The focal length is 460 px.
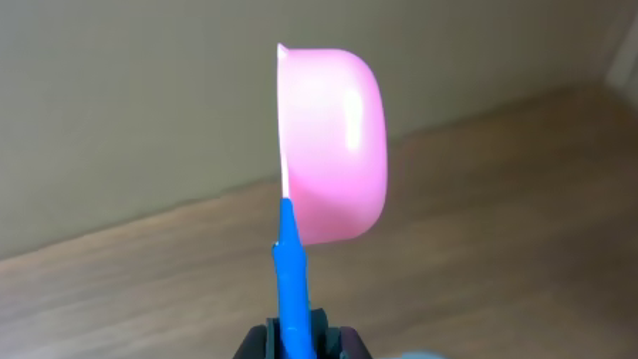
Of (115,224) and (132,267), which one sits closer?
(132,267)

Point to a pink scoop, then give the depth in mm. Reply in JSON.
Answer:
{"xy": [337, 139], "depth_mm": 128}

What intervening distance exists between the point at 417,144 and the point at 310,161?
51.6cm

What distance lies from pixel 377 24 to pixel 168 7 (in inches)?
8.41

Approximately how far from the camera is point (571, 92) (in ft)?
2.151

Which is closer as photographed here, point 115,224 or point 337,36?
point 337,36

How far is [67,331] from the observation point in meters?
0.498

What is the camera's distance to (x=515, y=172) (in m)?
0.578

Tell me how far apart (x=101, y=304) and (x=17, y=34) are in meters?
0.297

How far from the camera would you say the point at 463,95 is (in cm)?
61.2

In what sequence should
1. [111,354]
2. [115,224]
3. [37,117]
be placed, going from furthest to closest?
[115,224], [111,354], [37,117]

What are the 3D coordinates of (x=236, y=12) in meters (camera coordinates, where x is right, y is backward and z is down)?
(-0.078, -0.432, -0.158)

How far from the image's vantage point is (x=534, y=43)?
22.83 inches

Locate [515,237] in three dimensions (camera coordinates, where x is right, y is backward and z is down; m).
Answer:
(0.219, -0.520, 0.065)

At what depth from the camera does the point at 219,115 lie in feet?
1.691

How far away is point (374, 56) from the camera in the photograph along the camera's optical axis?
20.48 inches

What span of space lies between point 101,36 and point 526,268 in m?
0.482

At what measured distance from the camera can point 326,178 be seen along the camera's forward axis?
0.127m
